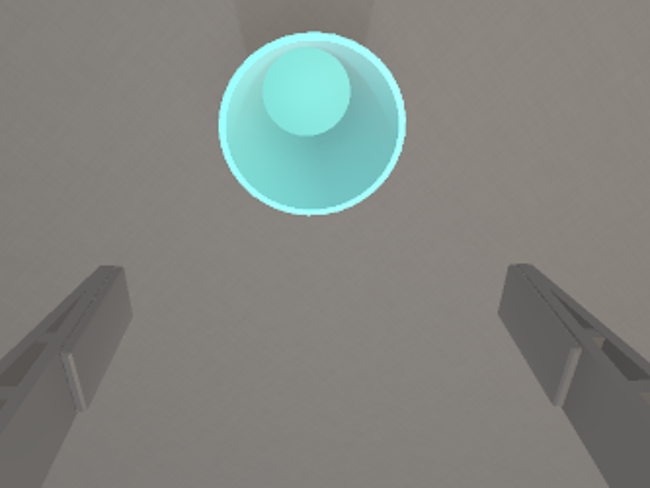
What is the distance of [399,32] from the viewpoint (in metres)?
0.281

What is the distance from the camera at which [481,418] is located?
17.91 inches

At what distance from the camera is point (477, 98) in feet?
1.000

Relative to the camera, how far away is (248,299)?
371mm

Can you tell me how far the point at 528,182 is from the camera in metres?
0.337

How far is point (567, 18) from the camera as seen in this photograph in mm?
284

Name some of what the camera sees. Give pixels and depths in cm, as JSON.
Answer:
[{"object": "cup", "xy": [311, 123], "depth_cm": 30.1}]

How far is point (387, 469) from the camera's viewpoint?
48.3 centimetres

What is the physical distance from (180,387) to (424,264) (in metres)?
0.231

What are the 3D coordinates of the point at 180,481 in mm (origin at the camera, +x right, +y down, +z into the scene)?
(-140, 229, 472)

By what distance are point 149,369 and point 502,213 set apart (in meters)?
0.308

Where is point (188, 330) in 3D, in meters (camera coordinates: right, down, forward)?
(-0.110, 0.069, 0.382)

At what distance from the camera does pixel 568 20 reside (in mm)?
285
